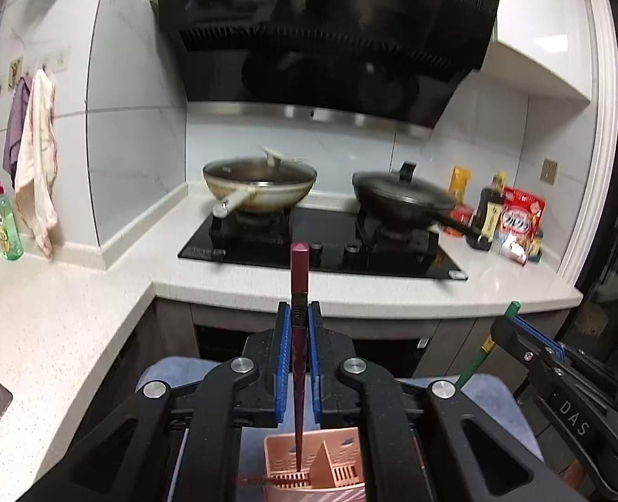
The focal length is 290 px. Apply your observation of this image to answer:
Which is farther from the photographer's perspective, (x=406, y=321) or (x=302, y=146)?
(x=302, y=146)

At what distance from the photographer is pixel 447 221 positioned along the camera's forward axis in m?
0.606

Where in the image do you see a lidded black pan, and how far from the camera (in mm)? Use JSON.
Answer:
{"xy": [403, 198], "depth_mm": 694}

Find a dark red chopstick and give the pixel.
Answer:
(298,338)

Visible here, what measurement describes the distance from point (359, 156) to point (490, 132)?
2.027 feet

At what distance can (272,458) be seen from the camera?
0.242 meters

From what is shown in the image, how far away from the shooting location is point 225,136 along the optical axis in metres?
0.977

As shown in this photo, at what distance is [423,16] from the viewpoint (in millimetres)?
490

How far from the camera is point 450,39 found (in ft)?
1.729

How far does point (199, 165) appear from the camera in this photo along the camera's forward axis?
1026mm

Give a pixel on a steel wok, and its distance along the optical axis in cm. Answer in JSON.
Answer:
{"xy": [258, 184], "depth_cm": 66.2}

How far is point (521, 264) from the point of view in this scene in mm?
839

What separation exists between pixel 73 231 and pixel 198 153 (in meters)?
0.616

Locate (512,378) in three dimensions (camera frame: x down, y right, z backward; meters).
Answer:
(0.514, 0.804, -0.835)

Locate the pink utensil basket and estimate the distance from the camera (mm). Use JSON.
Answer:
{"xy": [314, 478], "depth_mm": 261}

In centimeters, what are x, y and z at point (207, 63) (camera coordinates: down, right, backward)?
(-58.0, -31.5, -71.2)

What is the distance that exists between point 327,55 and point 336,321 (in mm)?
739

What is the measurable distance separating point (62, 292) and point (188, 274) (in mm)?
307

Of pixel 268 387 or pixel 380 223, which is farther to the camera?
pixel 380 223

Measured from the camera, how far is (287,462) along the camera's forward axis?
260mm
